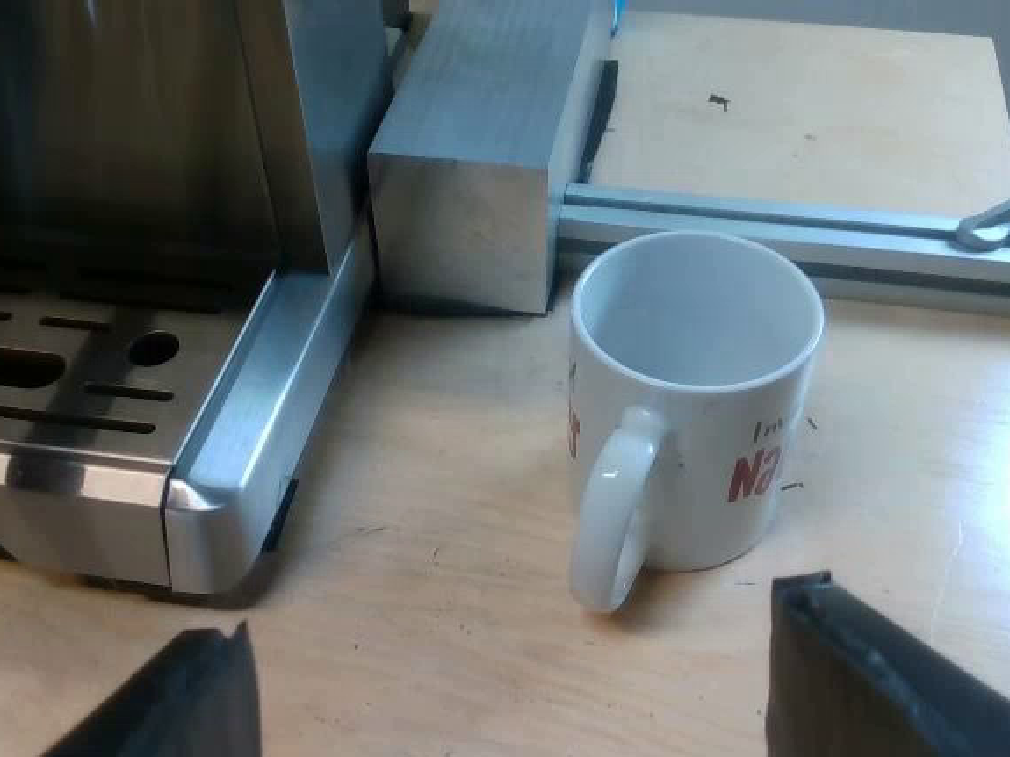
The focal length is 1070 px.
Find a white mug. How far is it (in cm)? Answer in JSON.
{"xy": [696, 413], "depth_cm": 33.3}
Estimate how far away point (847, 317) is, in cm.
48.8
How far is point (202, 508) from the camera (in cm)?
35.8
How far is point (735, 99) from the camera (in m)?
0.617
